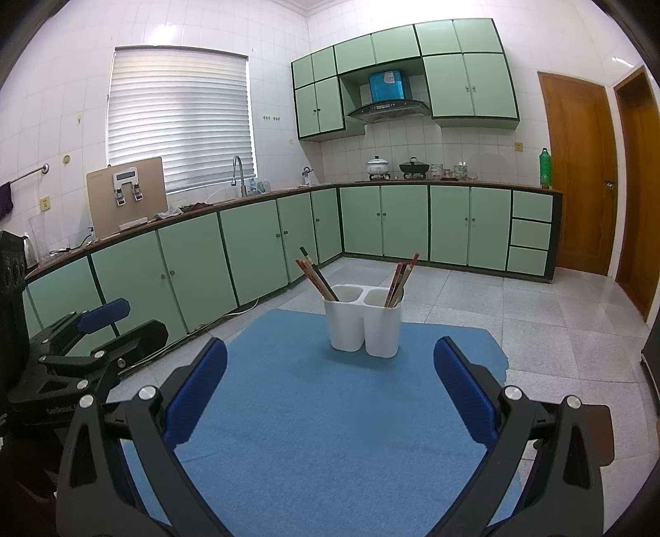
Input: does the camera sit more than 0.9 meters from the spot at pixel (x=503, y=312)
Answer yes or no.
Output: Yes.
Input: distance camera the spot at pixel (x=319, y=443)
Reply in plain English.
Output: The z-distance from the camera to the spot at pixel (x=319, y=443) is 0.31 meters.
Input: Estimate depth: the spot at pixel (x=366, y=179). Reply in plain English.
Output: The spot at pixel (x=366, y=179) is at a depth of 2.78 meters.
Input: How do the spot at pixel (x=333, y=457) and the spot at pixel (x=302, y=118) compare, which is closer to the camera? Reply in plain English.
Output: Between the spot at pixel (x=333, y=457) and the spot at pixel (x=302, y=118), the one that comes first in depth is the spot at pixel (x=333, y=457).
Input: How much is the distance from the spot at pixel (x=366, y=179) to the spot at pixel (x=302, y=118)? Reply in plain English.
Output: A string stretched from the spot at pixel (x=366, y=179) to the spot at pixel (x=302, y=118) would measure 1.03 meters.
